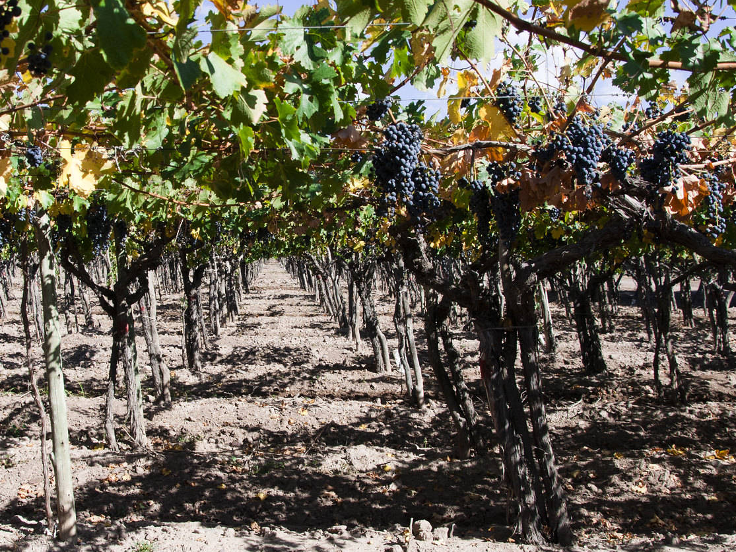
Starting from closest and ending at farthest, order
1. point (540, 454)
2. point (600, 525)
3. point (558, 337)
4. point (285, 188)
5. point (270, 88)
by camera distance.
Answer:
1. point (270, 88)
2. point (285, 188)
3. point (540, 454)
4. point (600, 525)
5. point (558, 337)

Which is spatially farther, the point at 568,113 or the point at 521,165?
the point at 521,165

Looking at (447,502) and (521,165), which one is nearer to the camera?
(521,165)

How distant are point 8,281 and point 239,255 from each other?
19.7 m

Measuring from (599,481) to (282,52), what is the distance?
7884mm

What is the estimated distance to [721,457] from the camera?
399 inches

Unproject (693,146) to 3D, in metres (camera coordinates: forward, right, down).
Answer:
(5.58, 2.24, -0.90)

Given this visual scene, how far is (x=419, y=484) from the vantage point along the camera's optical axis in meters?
9.34

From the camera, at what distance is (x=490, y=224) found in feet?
27.9

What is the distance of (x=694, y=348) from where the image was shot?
1917cm

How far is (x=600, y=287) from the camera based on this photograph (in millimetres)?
20607

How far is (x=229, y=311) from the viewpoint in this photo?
28.7 m

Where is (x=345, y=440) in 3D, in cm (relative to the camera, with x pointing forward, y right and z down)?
(1138, -36, 252)

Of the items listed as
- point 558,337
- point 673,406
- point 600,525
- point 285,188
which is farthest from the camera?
point 558,337

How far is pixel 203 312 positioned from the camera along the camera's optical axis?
86.2ft

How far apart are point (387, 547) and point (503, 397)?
63.7 inches

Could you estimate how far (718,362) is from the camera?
16407 mm

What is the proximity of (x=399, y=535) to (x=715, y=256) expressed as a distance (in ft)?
12.2

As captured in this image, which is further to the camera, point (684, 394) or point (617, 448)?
point (684, 394)

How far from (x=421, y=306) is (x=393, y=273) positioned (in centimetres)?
1285

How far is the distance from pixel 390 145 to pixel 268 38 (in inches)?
65.6

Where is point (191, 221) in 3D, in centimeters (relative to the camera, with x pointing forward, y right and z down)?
(1009, -243, -74)

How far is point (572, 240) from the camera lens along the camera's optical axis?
1385 cm
